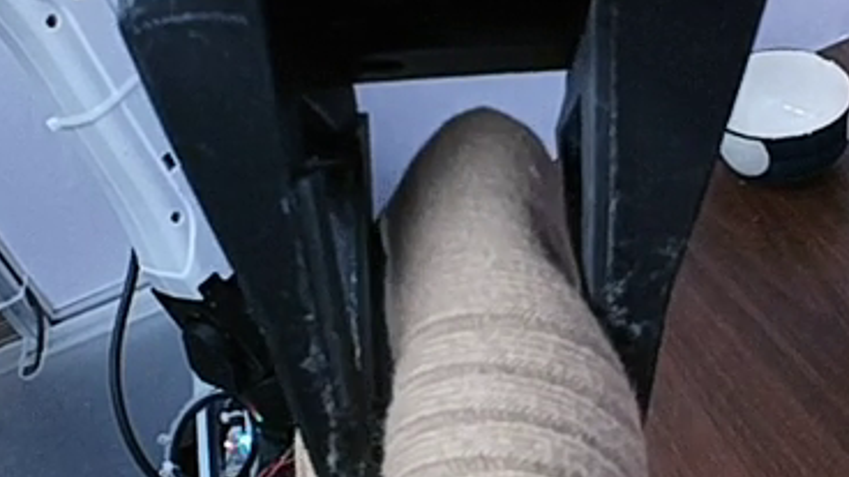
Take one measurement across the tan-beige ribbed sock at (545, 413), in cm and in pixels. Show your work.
True size ≈ 2.7 cm
Edge pixels: (391, 413), (637, 413)
Size in pixels = 637 - 391 = 246 px
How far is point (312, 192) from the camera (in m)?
0.094
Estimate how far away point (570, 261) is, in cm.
9.9
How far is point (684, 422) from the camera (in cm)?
41.3
